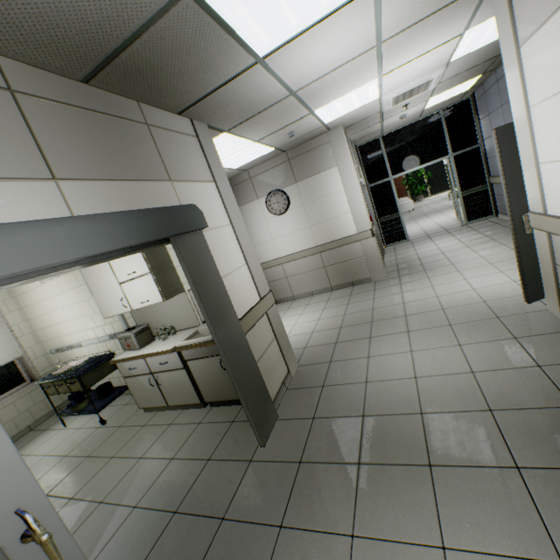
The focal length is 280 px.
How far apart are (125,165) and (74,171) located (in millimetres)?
426

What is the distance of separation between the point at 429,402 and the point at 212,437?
2.26m

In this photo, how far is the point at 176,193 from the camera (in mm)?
2561

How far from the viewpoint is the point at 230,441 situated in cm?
293

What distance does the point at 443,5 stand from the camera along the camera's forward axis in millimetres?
2646

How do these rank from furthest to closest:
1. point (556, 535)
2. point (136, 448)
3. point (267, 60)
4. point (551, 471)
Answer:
point (136, 448) → point (267, 60) → point (551, 471) → point (556, 535)

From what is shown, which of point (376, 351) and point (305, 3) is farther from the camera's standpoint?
point (376, 351)

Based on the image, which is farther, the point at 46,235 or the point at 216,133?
the point at 216,133

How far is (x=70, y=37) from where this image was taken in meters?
1.57

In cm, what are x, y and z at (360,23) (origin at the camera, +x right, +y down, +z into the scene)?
(70, -224, 244)

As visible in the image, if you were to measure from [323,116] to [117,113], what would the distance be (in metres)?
3.43

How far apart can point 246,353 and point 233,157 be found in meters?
3.74

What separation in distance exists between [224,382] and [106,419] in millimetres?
2487

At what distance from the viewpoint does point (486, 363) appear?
270 centimetres

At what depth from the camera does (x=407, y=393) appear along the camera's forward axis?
2.69 metres

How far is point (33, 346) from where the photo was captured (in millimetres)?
5402

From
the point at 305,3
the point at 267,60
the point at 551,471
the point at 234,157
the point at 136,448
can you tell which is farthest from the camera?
the point at 234,157

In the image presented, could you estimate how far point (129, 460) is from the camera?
127 inches

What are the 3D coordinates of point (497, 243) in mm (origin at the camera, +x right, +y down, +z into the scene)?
(4480, -748, 5770)

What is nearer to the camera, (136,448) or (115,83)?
(115,83)

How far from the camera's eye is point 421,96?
563cm

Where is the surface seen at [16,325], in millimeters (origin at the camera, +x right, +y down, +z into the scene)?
(-4943, 844, 5246)

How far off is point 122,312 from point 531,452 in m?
4.38
